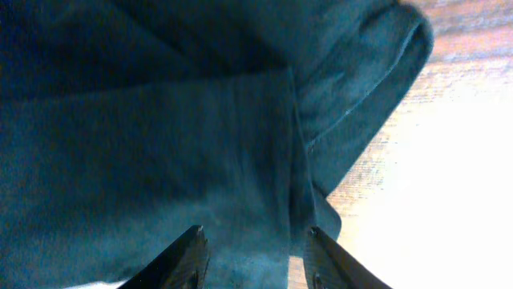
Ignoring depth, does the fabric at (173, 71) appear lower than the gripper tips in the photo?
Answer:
No.
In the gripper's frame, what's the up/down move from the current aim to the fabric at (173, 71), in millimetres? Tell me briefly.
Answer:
About 50 mm up.
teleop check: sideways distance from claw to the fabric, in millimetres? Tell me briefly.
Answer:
For the fabric: 41 mm left.
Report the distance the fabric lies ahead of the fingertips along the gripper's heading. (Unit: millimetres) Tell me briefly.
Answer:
62 mm from the fingertips.
